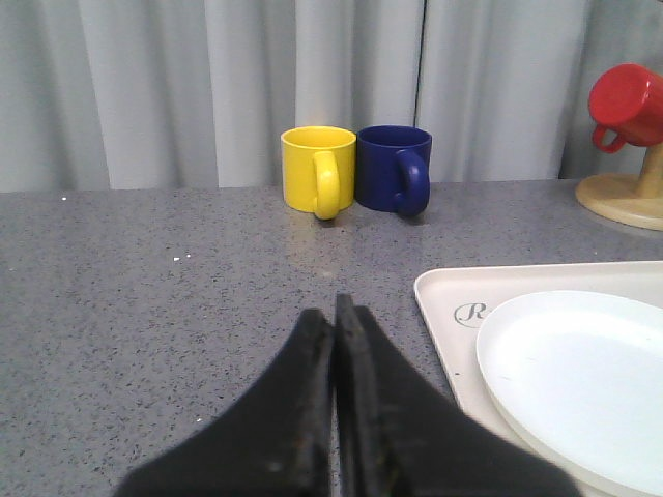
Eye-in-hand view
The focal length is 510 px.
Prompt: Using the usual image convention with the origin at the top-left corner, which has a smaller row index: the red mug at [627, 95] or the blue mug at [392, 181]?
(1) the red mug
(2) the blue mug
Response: 1

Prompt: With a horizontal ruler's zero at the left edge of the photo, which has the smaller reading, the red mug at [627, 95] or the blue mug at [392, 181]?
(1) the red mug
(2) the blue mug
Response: 2

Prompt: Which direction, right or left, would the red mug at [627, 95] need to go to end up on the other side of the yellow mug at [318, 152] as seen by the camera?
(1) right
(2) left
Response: 2

